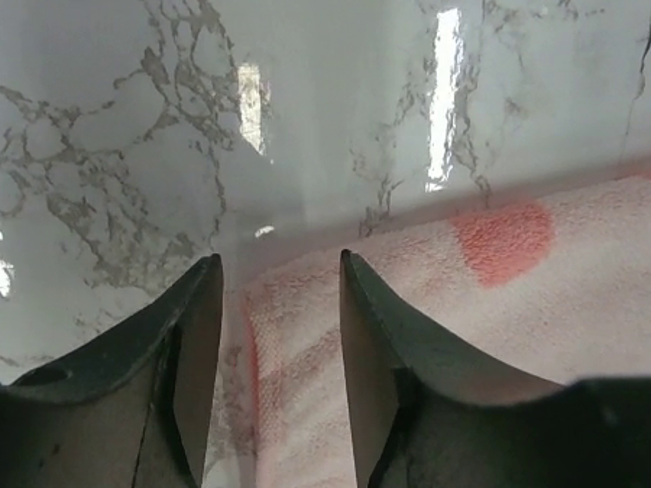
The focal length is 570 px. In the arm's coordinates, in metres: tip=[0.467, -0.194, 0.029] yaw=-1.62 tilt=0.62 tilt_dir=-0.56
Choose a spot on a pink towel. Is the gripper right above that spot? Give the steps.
Pink towel: at (612, 277)
Going straight down, the gripper lands at: (260, 244)
Gap right in the image ≈ 0.133 m
Gap up in the image ≈ -0.031 m
Image right, in the arm's axes = (cos(yaw), sin(yaw)) = (cos(-1.62), sin(-1.62)) = (-0.049, -0.999)
Image up, in the arm's axes = (-sin(yaw), cos(yaw)) = (0.999, -0.049)
Move = gap right · image right + gap up · image up = 0.133 · (-0.049, -0.999) + (-0.031) · (0.999, -0.049) = (-0.037, -0.131) m
Target = tip + move = (0.467, -0.194) + (-0.037, -0.131) = (0.430, -0.325) m
Length of the move = √((-0.037)² + (-0.131)²) = 0.136 m
Lined up (within 0.02 m)? 0.136 ≥ 0.02, so no
